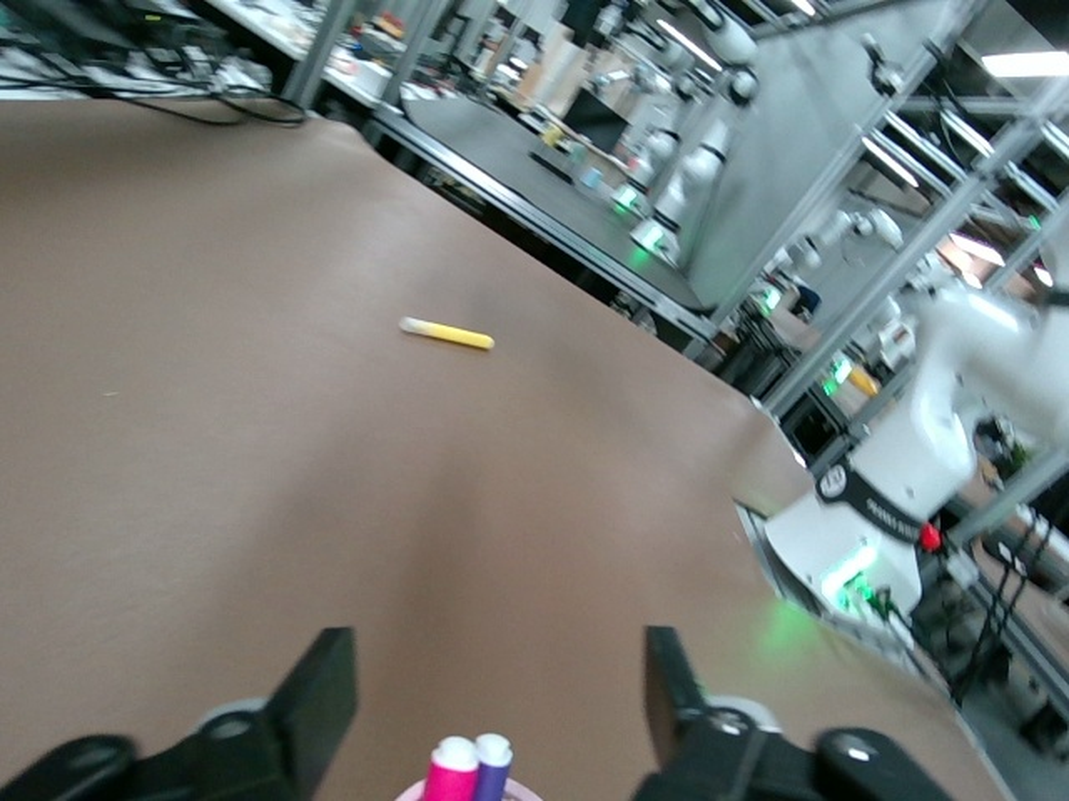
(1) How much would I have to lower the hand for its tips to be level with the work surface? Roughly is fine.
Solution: 179 millimetres
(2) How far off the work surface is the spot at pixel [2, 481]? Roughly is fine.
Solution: 0 millimetres
